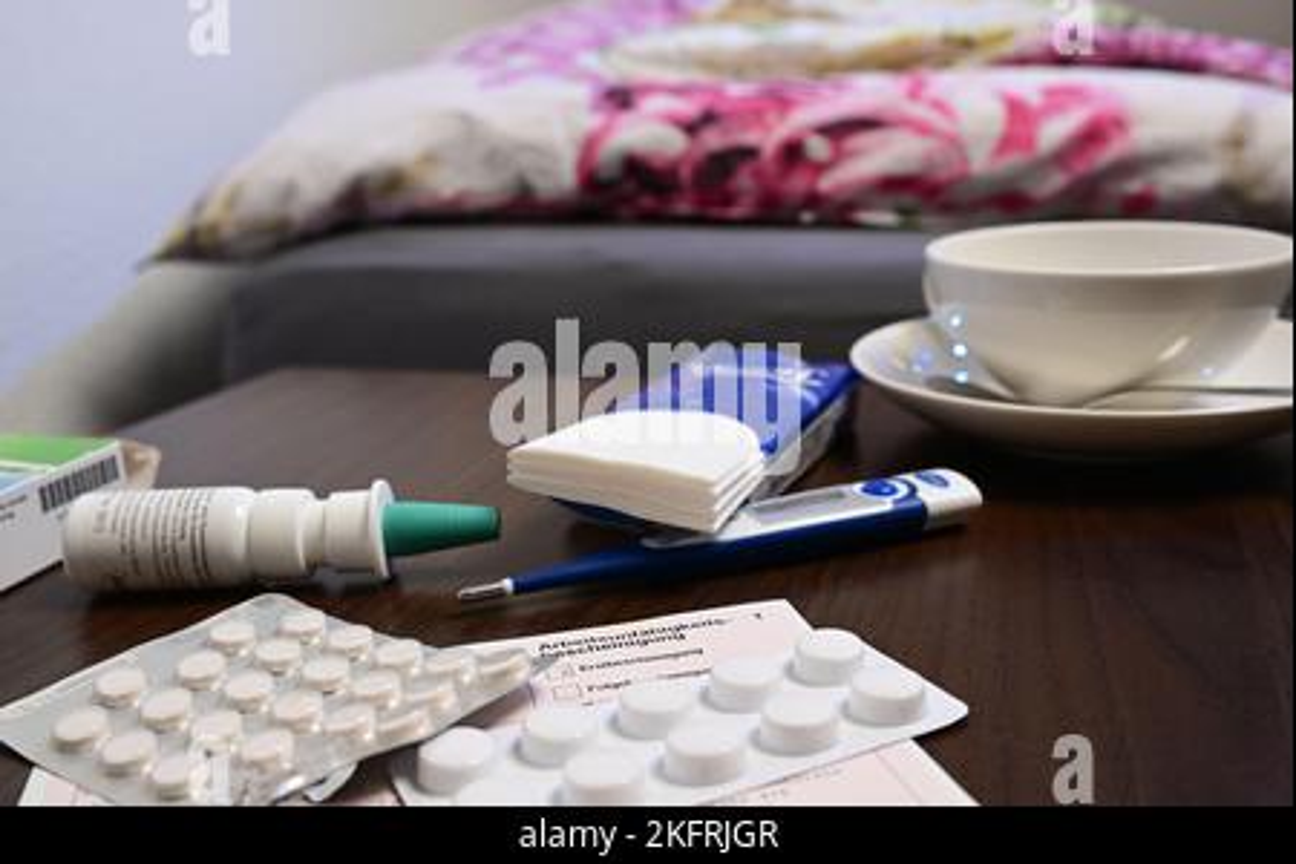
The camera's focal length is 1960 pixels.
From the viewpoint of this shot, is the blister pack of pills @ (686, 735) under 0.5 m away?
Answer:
Yep.
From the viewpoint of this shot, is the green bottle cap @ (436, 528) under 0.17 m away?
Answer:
Nope.
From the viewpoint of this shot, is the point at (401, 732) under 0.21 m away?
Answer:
Nope.
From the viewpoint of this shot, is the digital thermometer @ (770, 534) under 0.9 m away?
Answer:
Yep.
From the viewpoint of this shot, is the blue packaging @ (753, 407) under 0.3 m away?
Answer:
Nope.
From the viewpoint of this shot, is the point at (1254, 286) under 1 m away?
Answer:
Yep.
